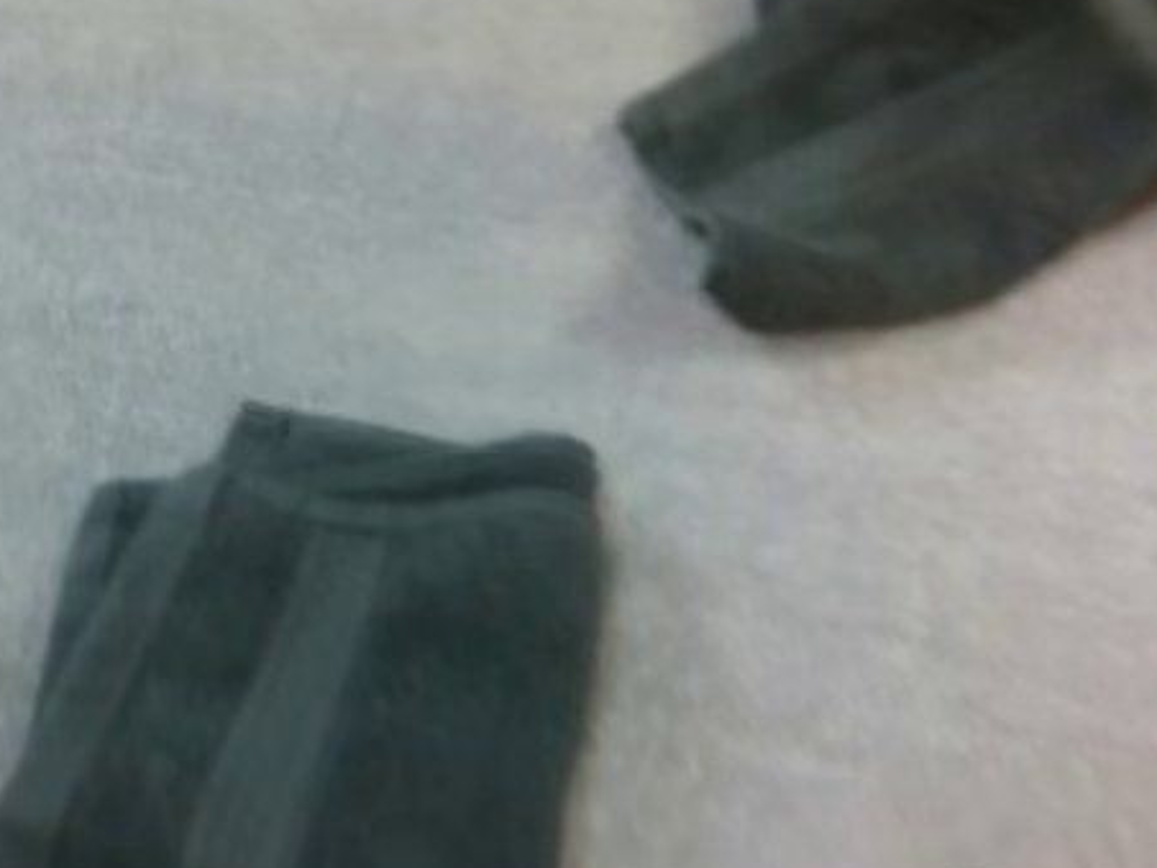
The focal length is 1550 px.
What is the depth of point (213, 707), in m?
0.436
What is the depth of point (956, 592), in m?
0.426
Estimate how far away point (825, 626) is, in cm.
42.7
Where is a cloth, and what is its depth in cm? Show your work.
Pixel: (305, 736)
Opposite edges: (49, 643), (583, 723)
Apparent size = √((583 − 49)² + (723 − 643)²) = 540 px
Physical size ≈ 15.4 cm
Distance from the camera = focal length × physical size / apparent size = 1550 × 15.4 / 540 = 44.2 cm
